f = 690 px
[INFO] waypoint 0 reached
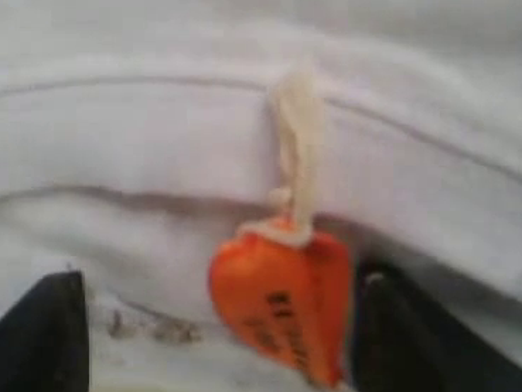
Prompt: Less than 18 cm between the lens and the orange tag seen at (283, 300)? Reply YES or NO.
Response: YES

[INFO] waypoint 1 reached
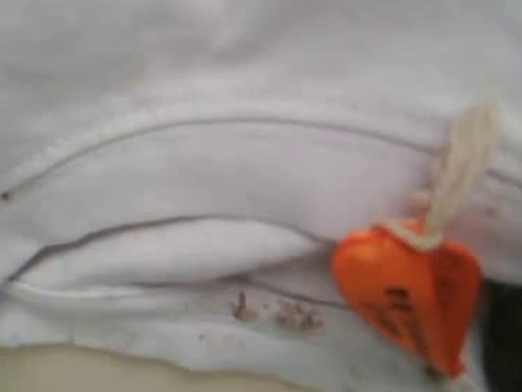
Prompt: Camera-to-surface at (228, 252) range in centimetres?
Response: 12.5 cm

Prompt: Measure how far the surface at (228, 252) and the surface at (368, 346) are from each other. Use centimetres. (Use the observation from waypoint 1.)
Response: 3.3 cm

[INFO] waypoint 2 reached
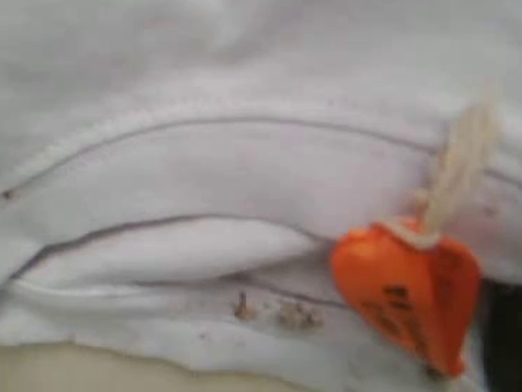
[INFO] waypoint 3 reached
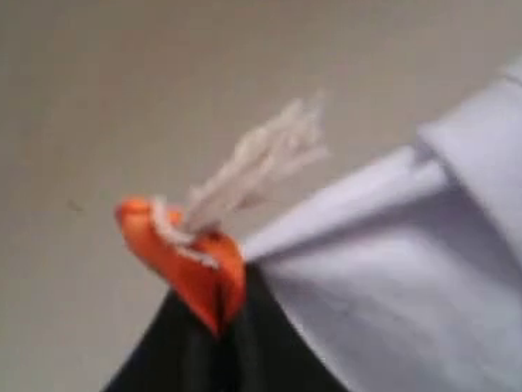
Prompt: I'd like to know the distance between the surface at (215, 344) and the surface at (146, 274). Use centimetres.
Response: 26.7 cm

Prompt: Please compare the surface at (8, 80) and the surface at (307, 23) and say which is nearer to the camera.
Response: the surface at (307, 23)

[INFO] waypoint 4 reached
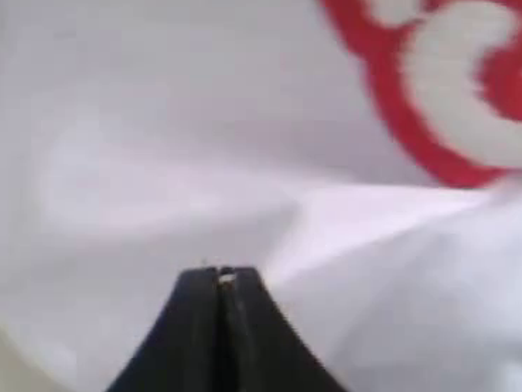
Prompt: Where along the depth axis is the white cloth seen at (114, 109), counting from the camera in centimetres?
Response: 24.2 cm

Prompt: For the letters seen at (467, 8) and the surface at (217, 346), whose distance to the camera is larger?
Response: the letters seen at (467, 8)

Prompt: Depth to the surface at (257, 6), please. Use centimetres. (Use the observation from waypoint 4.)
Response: 22.9 cm

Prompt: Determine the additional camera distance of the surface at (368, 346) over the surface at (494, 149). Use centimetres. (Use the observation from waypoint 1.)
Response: 3.2 cm

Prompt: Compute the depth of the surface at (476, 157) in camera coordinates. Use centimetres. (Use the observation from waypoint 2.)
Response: 10.3 cm

